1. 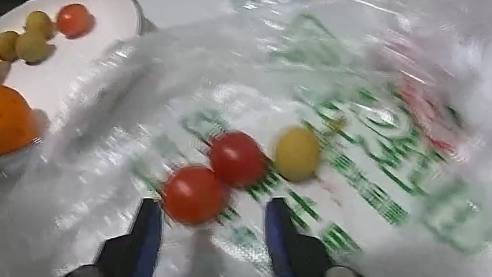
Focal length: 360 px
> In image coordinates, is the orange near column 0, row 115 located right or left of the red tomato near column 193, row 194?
left
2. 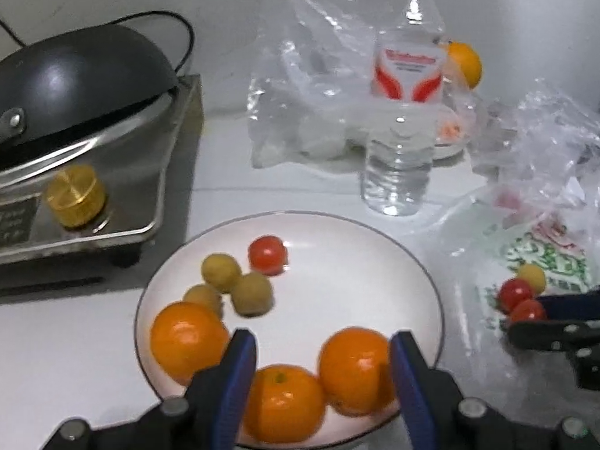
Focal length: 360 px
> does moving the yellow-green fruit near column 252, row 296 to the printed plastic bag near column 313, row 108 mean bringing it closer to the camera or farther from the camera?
farther
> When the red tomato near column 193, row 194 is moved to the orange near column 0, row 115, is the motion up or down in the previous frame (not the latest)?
up
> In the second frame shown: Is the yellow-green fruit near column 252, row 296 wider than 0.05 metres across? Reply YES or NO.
NO
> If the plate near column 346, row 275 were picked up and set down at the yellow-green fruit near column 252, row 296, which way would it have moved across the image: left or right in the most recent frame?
left
